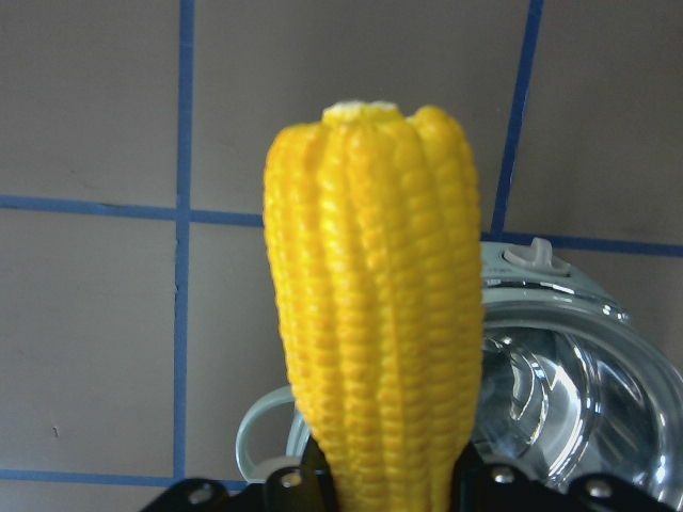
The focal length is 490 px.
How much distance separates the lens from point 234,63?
0.348 m

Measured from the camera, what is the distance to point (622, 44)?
1.166 feet

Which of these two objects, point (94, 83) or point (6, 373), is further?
point (6, 373)

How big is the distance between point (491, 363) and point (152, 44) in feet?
1.116

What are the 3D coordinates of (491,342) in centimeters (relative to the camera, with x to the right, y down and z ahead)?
(10.8, 6.5, 36.7)

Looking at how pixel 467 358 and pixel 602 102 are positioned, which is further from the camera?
pixel 602 102

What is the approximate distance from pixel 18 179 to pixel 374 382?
0.358 m

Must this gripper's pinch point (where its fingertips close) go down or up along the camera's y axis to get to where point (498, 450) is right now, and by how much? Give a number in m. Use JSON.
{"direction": "down", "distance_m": 0.095}

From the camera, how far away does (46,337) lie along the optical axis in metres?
0.392

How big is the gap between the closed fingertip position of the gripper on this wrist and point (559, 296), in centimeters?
15.3

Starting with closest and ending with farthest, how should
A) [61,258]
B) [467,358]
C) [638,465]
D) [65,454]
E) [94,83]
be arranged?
[467,358] → [638,465] → [94,83] → [61,258] → [65,454]

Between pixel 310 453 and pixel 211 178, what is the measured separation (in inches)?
10.97

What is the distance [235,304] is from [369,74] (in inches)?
7.97

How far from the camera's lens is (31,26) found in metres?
0.336

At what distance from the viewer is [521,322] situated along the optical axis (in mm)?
268

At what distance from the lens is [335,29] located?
345mm

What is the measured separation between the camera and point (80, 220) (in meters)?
0.370

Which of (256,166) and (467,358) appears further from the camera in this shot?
(256,166)

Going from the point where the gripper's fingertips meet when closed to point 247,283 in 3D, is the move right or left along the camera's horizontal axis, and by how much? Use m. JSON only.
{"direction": "left", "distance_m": 0.090}

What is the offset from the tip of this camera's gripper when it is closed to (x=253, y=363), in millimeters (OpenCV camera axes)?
(-88, 30, 244)

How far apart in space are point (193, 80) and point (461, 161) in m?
0.290

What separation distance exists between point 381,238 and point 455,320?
28 mm

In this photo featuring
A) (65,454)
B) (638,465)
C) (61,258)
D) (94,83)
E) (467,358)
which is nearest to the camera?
(467,358)

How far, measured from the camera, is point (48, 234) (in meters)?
0.372

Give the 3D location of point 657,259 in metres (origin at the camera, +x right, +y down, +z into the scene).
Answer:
(0.252, 0.004, 0.397)

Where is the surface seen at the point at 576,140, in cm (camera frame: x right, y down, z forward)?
(17.4, -8.7, 37.2)

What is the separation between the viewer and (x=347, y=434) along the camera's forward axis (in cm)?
12.2
